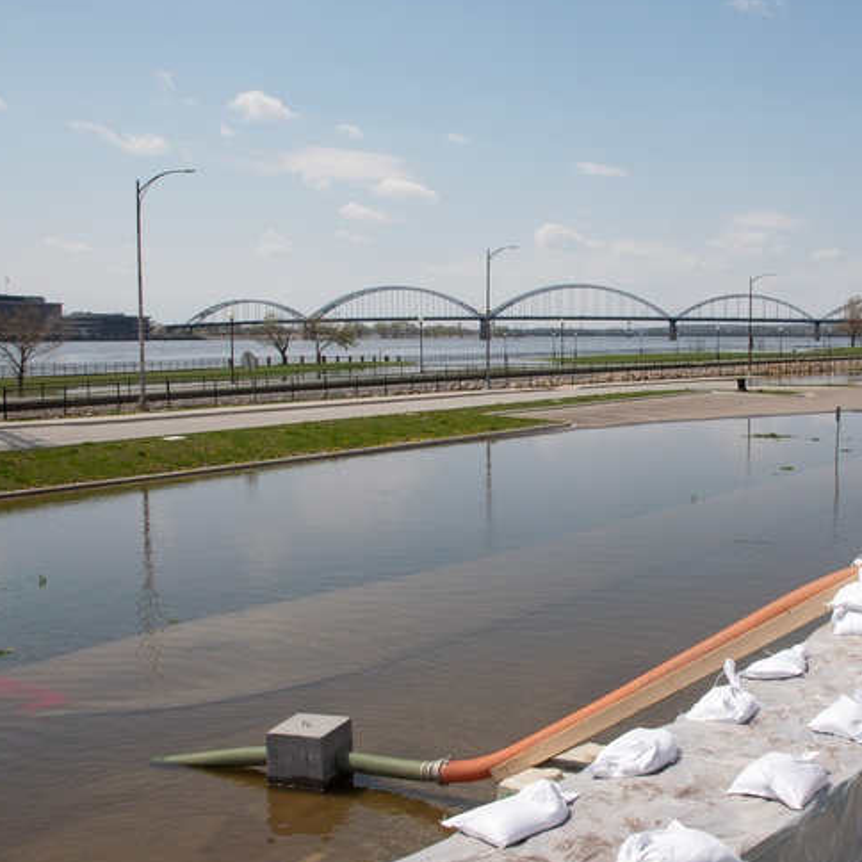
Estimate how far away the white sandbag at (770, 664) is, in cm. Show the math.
Endpoints: (741, 677), (807, 652)
Physical size ~ 42.0 cm
Size in pixels = sqrt((807 - 741)**2 + (677 - 652)**2) = 71 px
Focal length ~ 1090 px
Distance from the camera = focal length * physical size / size in pixels = 1090 * 42.0 / 71 = 644.8 cm
